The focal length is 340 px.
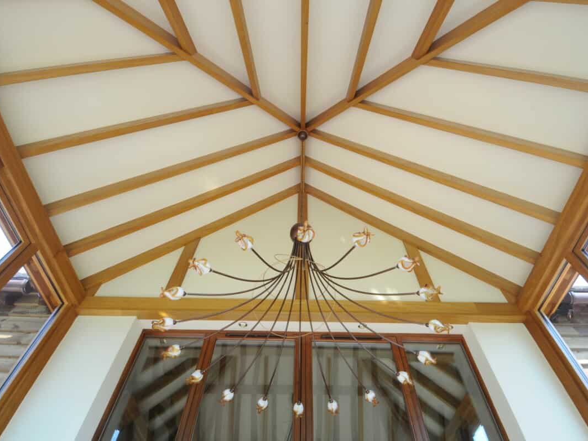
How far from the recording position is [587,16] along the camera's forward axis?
215 cm

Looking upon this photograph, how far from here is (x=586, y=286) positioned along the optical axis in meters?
2.94

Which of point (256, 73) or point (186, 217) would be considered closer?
point (256, 73)

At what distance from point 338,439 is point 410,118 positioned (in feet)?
9.73

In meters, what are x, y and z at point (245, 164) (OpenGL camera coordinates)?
(-0.58, 0.69, -4.20)

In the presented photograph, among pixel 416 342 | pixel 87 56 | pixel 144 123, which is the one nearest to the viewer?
pixel 87 56

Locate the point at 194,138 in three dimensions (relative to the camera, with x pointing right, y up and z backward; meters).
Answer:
(-1.02, 0.85, -3.56)

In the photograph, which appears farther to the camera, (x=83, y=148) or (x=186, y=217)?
(x=186, y=217)

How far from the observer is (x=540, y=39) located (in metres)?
2.35

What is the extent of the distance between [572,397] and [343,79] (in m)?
3.51

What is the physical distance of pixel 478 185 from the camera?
3345 mm

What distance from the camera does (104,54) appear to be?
105 inches

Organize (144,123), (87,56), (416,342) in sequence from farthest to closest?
(416,342) → (144,123) → (87,56)

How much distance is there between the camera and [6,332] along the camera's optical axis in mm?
2860

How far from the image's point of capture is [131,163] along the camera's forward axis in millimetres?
3357

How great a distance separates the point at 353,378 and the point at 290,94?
292cm

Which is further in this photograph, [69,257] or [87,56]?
[69,257]

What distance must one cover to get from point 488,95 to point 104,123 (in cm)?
321

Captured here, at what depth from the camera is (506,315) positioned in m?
3.55

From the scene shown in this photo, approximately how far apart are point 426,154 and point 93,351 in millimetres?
3774

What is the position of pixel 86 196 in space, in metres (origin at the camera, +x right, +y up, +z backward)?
(-1.93, 0.22, -3.24)

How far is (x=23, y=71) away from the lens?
2.46 m

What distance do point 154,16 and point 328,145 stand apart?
2218 millimetres
